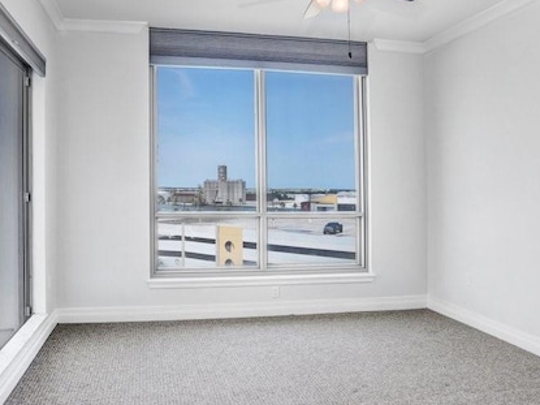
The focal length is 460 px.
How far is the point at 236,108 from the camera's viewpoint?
4560 mm

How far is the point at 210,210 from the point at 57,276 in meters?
1.53

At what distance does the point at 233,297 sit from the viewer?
14.5 ft

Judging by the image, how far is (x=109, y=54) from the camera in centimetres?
400

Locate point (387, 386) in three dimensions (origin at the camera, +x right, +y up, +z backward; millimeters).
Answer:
(713, -1137, -3029)

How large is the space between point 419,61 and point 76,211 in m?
3.73

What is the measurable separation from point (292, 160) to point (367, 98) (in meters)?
0.99

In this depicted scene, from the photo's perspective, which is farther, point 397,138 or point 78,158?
point 397,138

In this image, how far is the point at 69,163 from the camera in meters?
3.96

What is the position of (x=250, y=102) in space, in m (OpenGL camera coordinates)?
(-0.20, 1.01, -4.59)

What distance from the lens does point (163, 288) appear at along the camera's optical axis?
4.21m

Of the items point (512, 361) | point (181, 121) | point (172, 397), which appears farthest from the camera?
point (181, 121)

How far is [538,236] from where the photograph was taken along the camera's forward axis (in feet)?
12.2

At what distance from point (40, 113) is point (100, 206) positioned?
3.20 feet

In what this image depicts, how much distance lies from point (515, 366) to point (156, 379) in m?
2.46

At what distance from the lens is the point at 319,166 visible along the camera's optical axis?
4803 millimetres

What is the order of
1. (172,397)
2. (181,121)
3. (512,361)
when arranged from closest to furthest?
(172,397) → (512,361) → (181,121)

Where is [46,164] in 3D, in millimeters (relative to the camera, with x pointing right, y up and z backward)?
(-1812, 304, -3536)

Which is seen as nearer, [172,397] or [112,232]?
[172,397]

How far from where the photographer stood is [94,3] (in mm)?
3528

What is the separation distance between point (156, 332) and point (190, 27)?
9.00 ft

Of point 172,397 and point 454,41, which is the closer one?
point 172,397

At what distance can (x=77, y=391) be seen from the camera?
2725 millimetres
